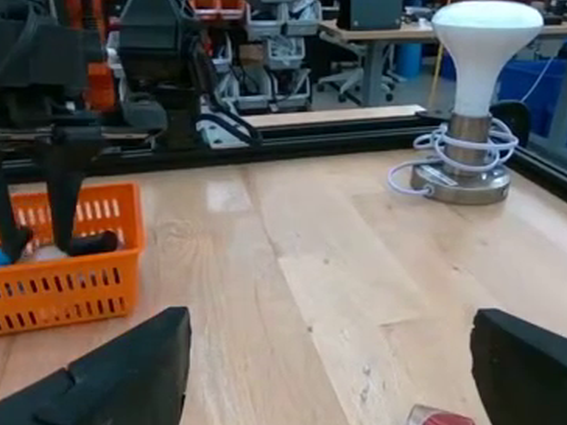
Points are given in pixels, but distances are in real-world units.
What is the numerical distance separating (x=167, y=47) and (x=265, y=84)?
171.4 centimetres

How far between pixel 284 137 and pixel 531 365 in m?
0.55

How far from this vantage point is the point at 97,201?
0.40 meters

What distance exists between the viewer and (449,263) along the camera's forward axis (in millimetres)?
398

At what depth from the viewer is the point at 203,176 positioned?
554mm

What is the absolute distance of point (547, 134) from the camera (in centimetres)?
292.4

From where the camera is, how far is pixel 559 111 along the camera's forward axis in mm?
2798

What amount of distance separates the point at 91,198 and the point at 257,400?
0.22 m

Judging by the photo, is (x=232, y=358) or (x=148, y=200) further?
(x=148, y=200)

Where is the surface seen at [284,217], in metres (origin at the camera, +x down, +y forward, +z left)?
(0.005, 0.469, 0.000)

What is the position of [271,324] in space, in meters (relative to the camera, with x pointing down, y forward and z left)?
(0.075, 0.331, 0.008)

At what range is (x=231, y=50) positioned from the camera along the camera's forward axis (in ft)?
6.90

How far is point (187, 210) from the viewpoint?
48.0cm

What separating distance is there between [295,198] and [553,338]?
42.1cm

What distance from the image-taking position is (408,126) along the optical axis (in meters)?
0.66

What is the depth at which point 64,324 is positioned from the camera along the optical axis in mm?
325

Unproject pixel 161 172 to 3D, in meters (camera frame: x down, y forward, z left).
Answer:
(-0.045, 0.567, 0.138)

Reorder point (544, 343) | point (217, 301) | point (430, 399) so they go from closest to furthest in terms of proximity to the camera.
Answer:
point (544, 343), point (430, 399), point (217, 301)

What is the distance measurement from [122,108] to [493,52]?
314 mm

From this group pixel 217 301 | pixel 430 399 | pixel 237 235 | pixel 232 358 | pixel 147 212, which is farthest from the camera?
pixel 147 212

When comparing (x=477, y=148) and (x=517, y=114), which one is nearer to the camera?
(x=477, y=148)

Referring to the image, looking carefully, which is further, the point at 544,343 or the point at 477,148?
the point at 477,148

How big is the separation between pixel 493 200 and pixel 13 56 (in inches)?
16.50
